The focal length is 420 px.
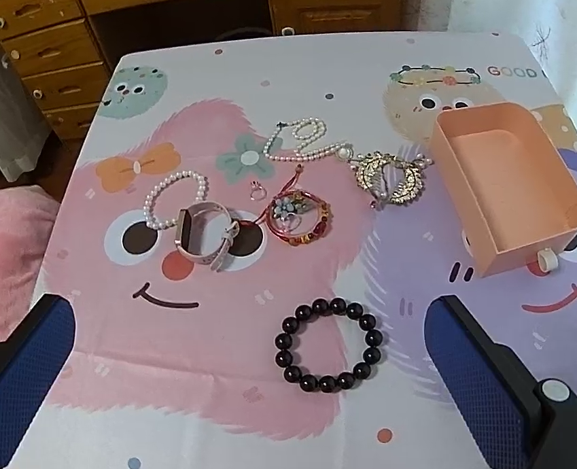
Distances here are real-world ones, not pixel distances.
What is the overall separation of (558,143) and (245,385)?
45.7 centimetres

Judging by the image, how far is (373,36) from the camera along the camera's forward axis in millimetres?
571

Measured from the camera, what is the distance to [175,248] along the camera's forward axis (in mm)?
420

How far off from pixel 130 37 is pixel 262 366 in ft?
3.65

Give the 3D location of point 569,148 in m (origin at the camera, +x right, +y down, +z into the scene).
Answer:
(0.362, -0.094, 0.437)

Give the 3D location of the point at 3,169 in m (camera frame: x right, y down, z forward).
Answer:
(-1.012, -0.206, 1.230)

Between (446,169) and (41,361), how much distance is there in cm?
41.4

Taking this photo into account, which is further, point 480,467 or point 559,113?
point 559,113

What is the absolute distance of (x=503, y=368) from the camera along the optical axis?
0.08 meters

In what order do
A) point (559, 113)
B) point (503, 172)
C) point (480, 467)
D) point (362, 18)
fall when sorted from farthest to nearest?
point (362, 18) > point (559, 113) > point (503, 172) > point (480, 467)

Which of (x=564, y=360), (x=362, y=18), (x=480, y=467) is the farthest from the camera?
(x=362, y=18)

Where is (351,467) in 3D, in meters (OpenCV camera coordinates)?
(0.055, 0.192, 0.303)

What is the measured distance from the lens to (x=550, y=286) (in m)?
0.36

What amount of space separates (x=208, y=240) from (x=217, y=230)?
1.4cm

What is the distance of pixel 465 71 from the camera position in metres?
0.52

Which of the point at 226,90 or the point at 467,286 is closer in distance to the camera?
the point at 467,286

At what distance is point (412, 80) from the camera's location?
0.51m

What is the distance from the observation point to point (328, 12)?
933 mm

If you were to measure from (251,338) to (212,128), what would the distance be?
0.27 metres

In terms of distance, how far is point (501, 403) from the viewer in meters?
0.08

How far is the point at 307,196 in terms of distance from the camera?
0.43 m

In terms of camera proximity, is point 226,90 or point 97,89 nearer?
point 226,90

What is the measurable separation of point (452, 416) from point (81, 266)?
397 mm
